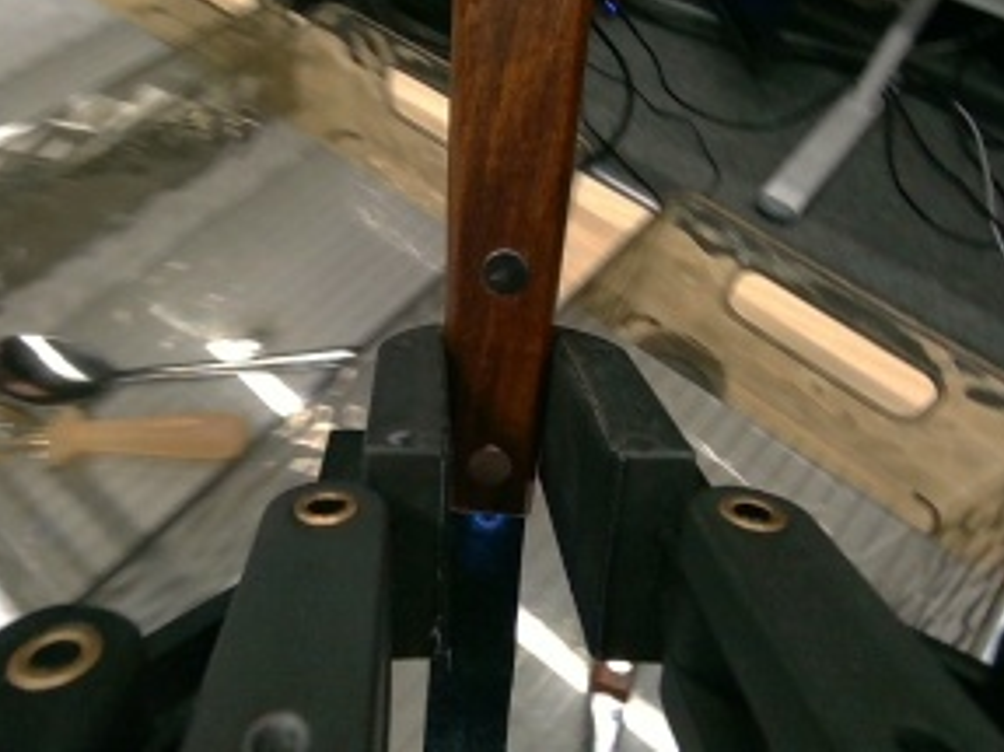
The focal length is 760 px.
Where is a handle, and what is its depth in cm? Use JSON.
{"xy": [190, 435], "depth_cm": 31.0}
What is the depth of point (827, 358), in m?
0.30
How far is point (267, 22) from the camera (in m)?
0.41
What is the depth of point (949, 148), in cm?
145.7
